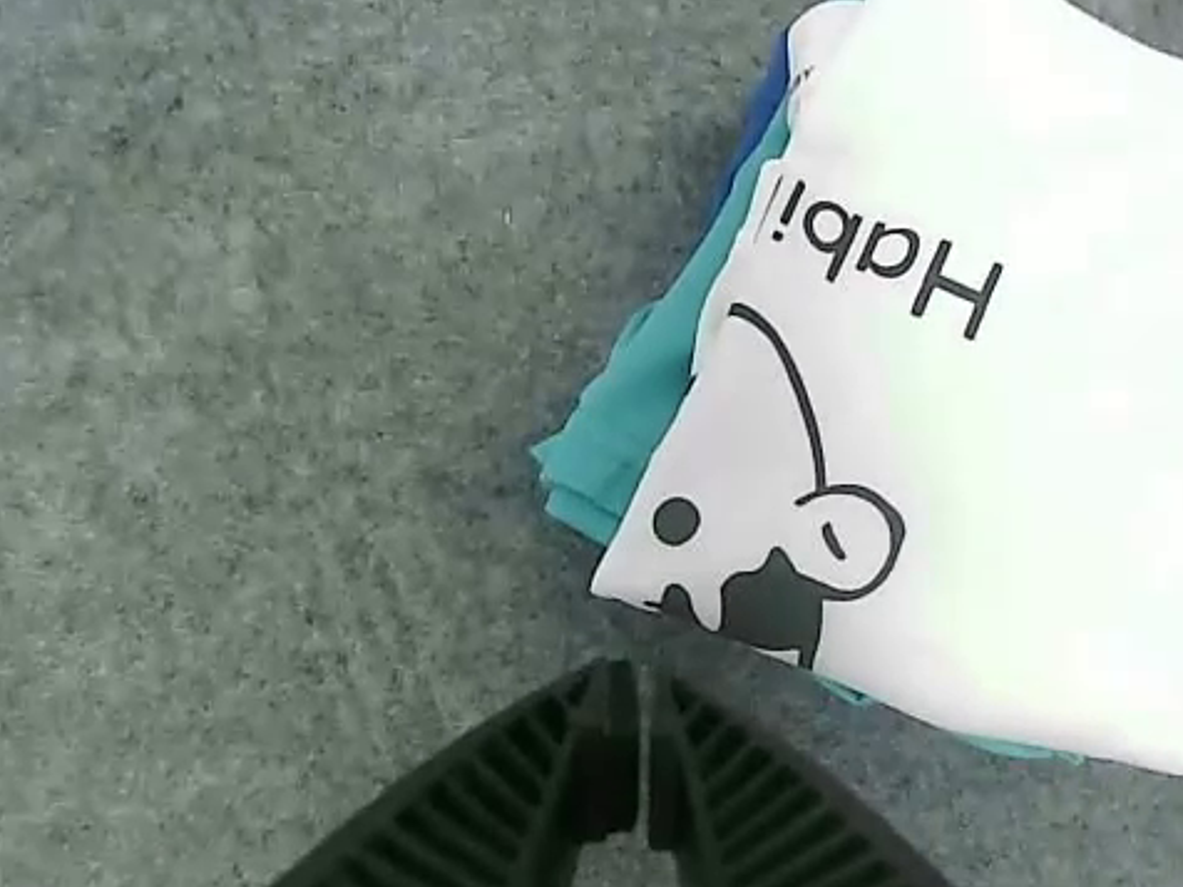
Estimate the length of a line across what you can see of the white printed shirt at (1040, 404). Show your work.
True size ≈ 16.6 cm
Edges: (919, 717), (1175, 57)
Size in the image = √((1175 - 919)² + (717 - 57)²) = 708 px
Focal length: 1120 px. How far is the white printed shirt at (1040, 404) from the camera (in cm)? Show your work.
Depth = focal length · true size / size in the image = 1120 · 16.6 / 708 = 26.3 cm
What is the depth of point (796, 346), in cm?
25.2
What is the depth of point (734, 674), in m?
0.295
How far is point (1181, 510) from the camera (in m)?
0.247
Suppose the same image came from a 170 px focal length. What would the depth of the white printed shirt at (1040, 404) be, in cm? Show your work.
Depth = focal length · true size / size in the image = 170 · 16.6 / 708 = 4.0 cm
